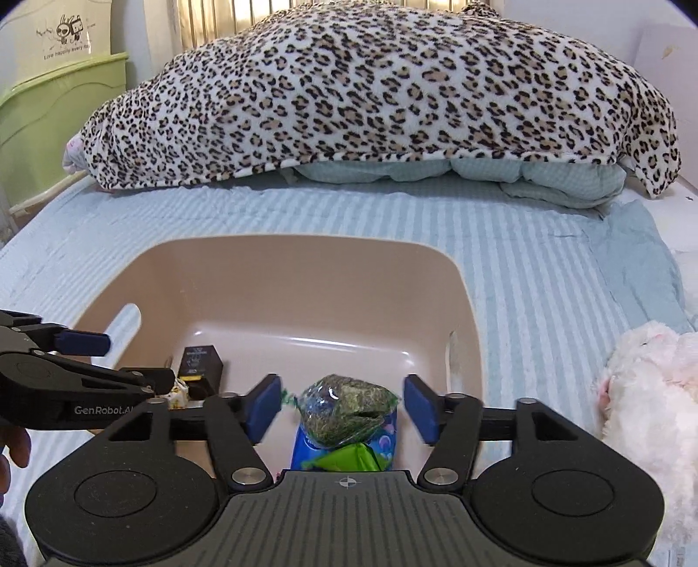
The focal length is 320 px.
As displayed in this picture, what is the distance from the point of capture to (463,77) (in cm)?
40.1

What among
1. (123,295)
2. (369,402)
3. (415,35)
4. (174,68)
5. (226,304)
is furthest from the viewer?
(174,68)

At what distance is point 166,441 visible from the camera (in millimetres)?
65

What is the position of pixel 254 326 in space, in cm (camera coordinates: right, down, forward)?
(-10.0, 2.2, 33.5)

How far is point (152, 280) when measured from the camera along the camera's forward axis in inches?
11.33

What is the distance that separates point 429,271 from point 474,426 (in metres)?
0.19

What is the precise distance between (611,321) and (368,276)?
0.32 meters

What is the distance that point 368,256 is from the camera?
268 millimetres

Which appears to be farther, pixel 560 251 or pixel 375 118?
pixel 375 118

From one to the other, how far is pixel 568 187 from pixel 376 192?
0.38 metres

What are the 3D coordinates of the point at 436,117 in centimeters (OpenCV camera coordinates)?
(14.4, -30.6, 45.4)

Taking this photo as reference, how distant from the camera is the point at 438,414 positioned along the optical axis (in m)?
0.09

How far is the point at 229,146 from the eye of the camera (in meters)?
0.55

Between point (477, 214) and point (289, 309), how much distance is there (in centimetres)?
35.9

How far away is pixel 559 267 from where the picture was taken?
1.288ft

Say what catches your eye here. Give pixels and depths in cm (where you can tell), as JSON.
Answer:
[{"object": "leopard-print blanket", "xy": [371, 96], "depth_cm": 45.0}, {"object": "white plush toy", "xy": [650, 393]}, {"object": "green snack packet", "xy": [349, 458], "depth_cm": 17.4}, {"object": "blue packet", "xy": [388, 441], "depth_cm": 21.2}]

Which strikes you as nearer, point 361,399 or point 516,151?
point 361,399

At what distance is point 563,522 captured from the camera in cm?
3.8
